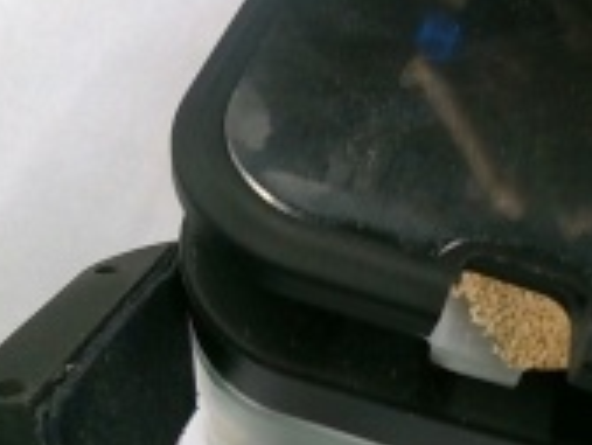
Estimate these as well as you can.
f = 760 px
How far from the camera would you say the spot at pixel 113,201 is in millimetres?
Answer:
around 187 millimeters
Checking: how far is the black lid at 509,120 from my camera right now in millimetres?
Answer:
around 81 millimeters
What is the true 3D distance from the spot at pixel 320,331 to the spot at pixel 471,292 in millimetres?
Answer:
around 15 millimeters
